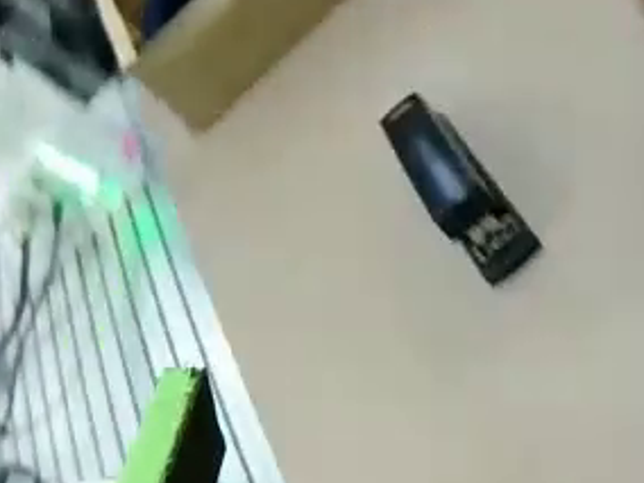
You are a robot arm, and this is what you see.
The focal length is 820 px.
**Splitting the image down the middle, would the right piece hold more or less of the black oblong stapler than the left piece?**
more

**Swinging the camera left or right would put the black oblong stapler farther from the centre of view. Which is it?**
left

